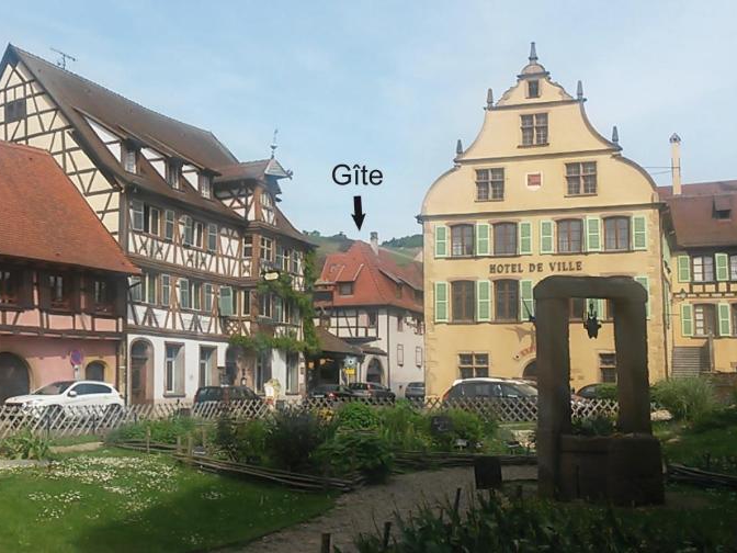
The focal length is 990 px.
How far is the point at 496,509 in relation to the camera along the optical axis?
380 inches

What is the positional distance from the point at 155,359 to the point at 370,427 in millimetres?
20463

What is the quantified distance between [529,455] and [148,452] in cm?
790

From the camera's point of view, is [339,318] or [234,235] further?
[339,318]

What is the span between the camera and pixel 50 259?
35.5 metres

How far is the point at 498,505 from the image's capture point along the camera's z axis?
10167 millimetres

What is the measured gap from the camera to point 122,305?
1564 inches

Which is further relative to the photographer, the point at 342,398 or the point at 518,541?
the point at 342,398

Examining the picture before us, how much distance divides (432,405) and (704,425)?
29.6 feet

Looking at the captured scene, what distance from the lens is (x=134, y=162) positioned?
140ft

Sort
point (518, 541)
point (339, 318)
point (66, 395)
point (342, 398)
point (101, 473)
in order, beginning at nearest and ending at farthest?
1. point (518, 541)
2. point (101, 473)
3. point (66, 395)
4. point (342, 398)
5. point (339, 318)

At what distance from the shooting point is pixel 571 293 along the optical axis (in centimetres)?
1434

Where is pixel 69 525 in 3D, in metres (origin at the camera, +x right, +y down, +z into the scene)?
(-3.71, 3.09, 12.40)

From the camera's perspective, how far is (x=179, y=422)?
24.3 m

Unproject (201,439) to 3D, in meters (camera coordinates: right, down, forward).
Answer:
(-3.64, 3.55, 21.72)

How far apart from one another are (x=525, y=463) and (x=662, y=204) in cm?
2730

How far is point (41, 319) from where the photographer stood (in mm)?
35963

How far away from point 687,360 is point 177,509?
142ft

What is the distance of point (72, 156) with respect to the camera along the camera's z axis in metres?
41.7

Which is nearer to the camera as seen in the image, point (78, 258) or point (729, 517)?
point (729, 517)

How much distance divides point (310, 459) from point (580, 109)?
3202 cm

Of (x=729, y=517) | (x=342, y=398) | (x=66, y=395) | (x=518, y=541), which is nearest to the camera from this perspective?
(x=518, y=541)

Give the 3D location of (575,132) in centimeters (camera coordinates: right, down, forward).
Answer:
(944, -658, 4531)
